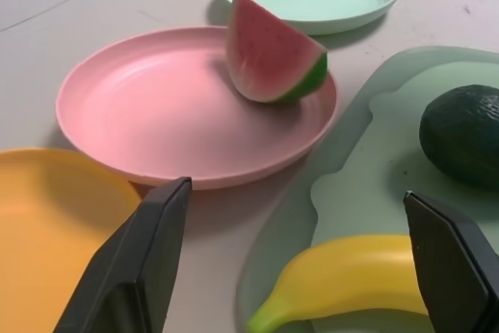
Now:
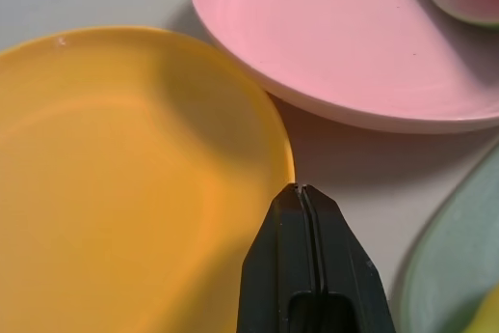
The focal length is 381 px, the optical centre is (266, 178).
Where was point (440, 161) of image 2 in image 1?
[257, 199]
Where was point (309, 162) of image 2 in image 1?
hidden
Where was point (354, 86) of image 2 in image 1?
[189, 160]
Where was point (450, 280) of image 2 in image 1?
[271, 276]
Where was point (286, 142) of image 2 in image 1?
hidden
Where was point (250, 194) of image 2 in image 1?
hidden
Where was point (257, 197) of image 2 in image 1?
hidden
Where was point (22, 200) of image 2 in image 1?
out of view
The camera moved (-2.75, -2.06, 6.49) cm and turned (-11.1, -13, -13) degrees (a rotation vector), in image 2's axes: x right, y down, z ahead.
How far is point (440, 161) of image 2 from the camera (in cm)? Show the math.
Match in image 1: (257, 199)
Lens distortion: small
Corrected for the turn = (257, 199) rotated by (11.1, 13, 13) degrees = (348, 132)
Shift in x = 348 - 440 = -92 px
Pixels from centre = 348 - 266 = 82 px
Depth = (focal length * move right - pixels from centre * move ahead) / shift = (381 * (-2.75) - 82 * 6.49) / (-92) = (-1047.75 - 532.18) / (-92) = -1579.93 / (-92) = 17.2 cm
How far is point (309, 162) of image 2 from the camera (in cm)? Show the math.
Match in image 1: hidden, so can't triangulate
Depth by eye ~ 17.8 cm
